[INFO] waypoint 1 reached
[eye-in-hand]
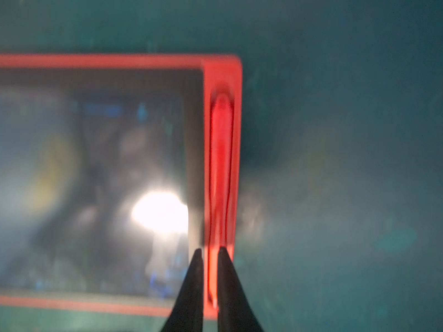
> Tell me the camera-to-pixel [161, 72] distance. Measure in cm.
About 7.4 cm
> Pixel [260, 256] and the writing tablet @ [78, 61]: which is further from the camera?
Pixel [260, 256]
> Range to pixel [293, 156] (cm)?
About 9.1 cm
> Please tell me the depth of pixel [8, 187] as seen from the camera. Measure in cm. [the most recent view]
About 9.2 cm
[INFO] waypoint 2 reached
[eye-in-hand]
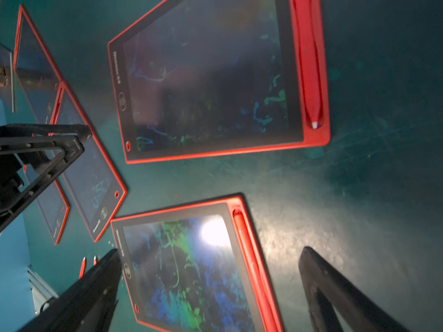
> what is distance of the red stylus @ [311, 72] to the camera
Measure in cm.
About 12.7 cm
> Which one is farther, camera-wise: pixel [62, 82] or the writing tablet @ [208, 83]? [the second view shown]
Pixel [62, 82]
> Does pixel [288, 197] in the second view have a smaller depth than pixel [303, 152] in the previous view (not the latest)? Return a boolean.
False
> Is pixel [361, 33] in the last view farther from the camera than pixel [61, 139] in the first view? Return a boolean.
True
